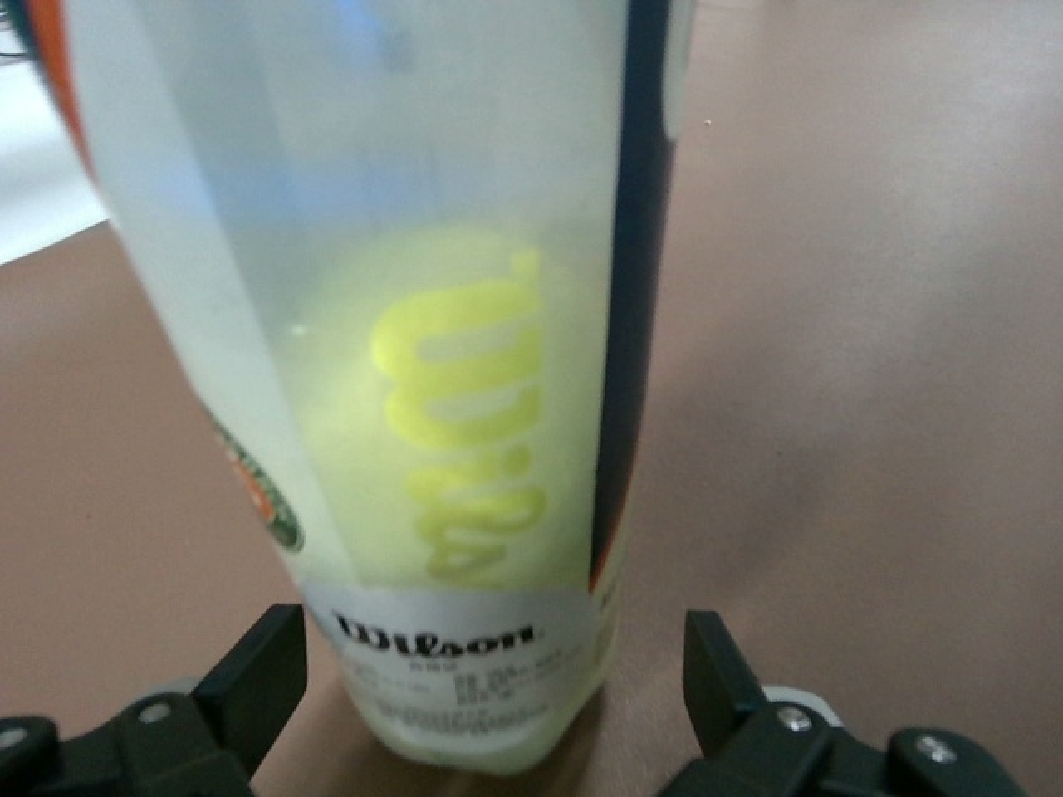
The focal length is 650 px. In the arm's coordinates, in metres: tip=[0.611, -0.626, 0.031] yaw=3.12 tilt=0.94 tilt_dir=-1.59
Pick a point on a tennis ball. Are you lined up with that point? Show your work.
Tennis ball: at (449, 415)
Spot straight below the gripper: (503, 704)
Gap right in the picture: about 0.002 m
Gap up in the picture: about -0.024 m (measured parallel to the ground, though from here the point appears above the landing spot)
Picture right, in the arm's axes = (cos(yaw), sin(yaw)) = (cos(3.12), sin(3.12)) = (-1.000, 0.022)
Picture up, in the arm's axes = (-sin(yaw), cos(yaw)) = (-0.022, -1.000)
Move = gap right * picture right + gap up * picture up = 0.002 * (-1.000, 0.022) + (-0.024) * (-0.022, -1.000) = (-0.001, 0.024) m
Goal = tip + move = (0.611, -0.626) + (-0.001, 0.024) = (0.610, -0.602) m
Distance to move = sqrt((-0.001)^2 + 0.024^2) = 0.024 m
Lined up (within 0.02 m)? 0.024 >= 0.02, so no
